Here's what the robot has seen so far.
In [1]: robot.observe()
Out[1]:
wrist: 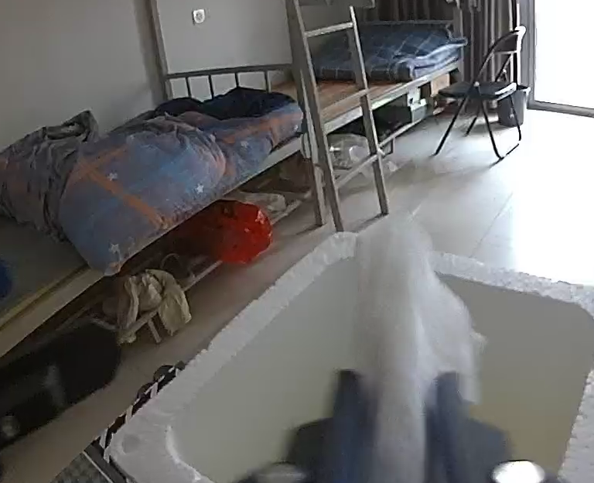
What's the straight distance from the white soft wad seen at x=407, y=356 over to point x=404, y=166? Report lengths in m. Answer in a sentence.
Point x=404, y=166 lies at a distance from the white soft wad seen at x=407, y=356 of about 2.65m.
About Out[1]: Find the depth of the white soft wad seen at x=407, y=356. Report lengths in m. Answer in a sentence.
In camera coordinates, the white soft wad seen at x=407, y=356 has a depth of 0.10m.
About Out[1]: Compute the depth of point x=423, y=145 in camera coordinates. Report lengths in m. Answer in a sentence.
From where the picture was taken, point x=423, y=145 is about 2.85m away.
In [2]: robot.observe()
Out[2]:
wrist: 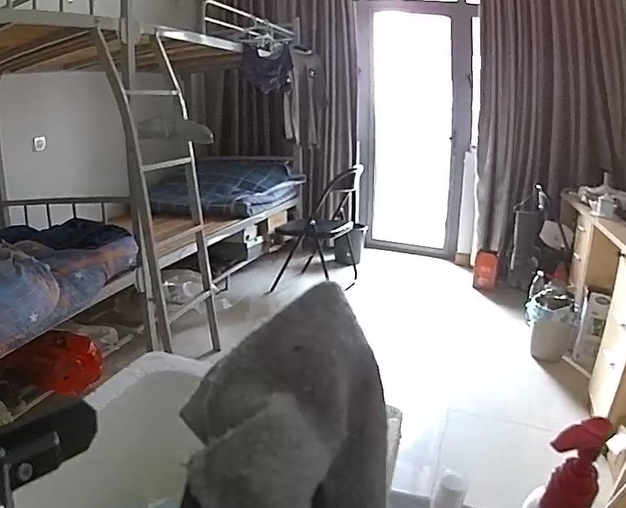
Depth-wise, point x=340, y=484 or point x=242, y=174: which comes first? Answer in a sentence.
From the camera's viewpoint, the closer of point x=340, y=484 and point x=242, y=174 is point x=340, y=484.
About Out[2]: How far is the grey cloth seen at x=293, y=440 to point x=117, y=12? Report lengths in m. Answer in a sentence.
Measured point to point, the grey cloth seen at x=293, y=440 and point x=117, y=12 are 3.43m apart.
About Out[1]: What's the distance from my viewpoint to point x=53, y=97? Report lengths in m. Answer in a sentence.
Point x=53, y=97 has a depth from the camera of 1.99m.
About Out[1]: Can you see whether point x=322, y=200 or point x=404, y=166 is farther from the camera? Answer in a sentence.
As for point x=322, y=200 and point x=404, y=166, the farther away is point x=404, y=166.
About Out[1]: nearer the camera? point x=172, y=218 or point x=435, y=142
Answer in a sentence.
Between point x=172, y=218 and point x=435, y=142, the lens is nearest to point x=172, y=218.
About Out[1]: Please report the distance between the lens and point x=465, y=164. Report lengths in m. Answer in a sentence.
The scene depth at point x=465, y=164 is 2.56m.
